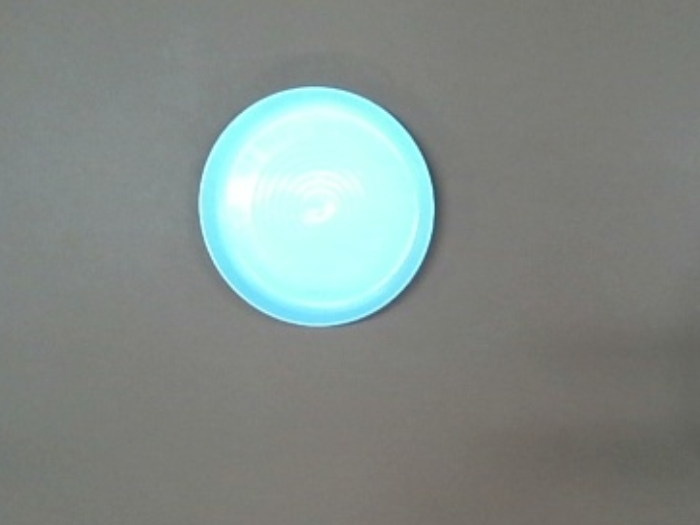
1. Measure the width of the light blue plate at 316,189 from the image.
185 mm
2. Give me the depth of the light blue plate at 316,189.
597 mm
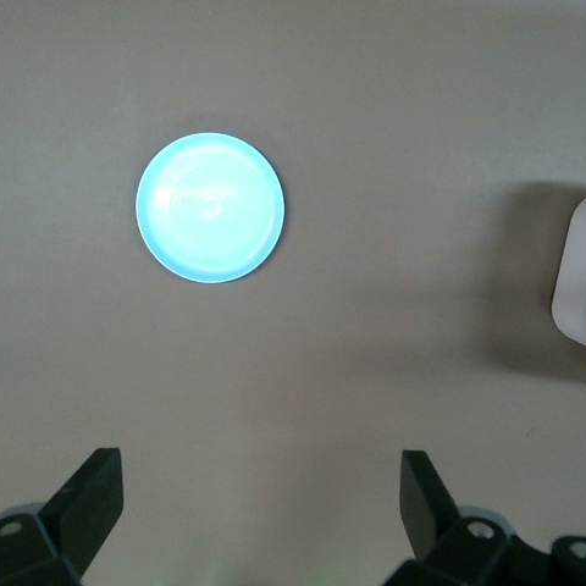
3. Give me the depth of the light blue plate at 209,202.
604 mm
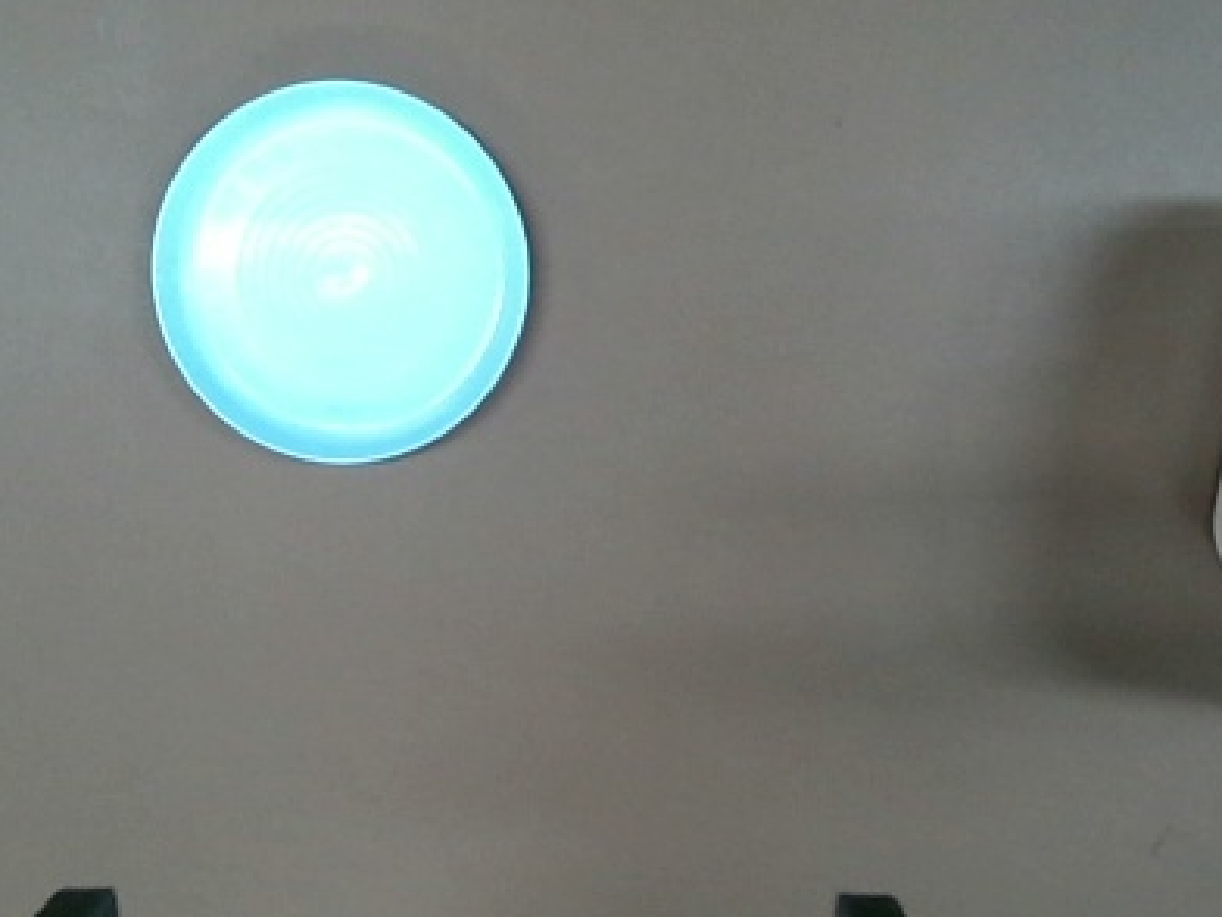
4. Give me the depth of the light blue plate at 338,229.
603 mm
